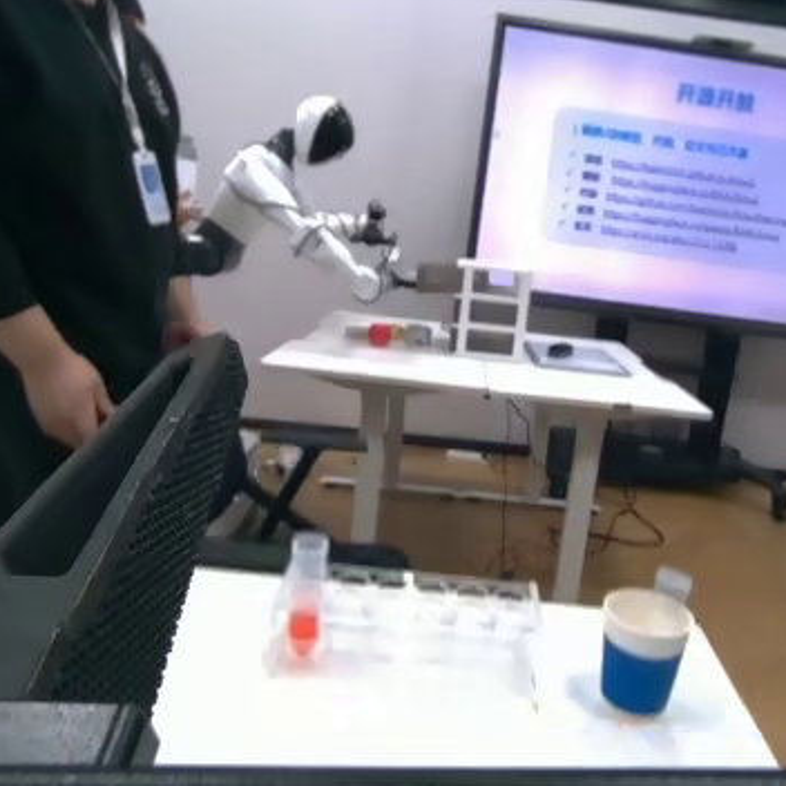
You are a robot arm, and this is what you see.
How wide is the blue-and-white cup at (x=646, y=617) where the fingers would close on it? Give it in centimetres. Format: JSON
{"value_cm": 6.5}
